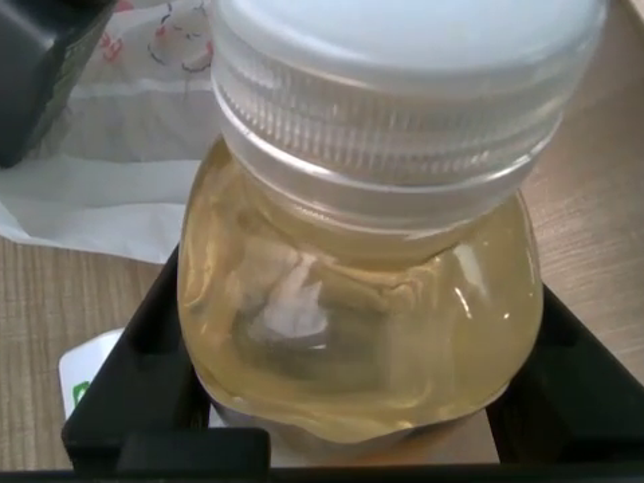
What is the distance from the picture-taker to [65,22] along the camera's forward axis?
0.499ft

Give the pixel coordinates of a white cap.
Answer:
[405,39]

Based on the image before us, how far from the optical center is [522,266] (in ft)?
0.259

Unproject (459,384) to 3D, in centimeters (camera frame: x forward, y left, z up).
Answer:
(7.4, -2.3, -2.4)

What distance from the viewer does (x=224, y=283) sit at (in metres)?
0.074

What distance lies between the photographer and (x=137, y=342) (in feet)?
0.255

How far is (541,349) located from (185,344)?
2.49 inches

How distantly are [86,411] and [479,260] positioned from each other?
2.71 inches

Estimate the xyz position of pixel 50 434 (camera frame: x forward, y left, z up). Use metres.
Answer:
(0.183, 0.118, -0.084)

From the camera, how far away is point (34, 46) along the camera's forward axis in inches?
5.94

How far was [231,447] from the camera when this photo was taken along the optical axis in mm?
61

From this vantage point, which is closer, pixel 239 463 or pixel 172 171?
pixel 239 463

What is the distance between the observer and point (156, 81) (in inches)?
11.84

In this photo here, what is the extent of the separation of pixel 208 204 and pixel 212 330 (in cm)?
2.3

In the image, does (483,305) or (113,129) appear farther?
(113,129)

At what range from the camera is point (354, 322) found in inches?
2.85

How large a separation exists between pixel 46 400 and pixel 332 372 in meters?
0.175

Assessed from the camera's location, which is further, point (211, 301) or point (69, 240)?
point (69, 240)
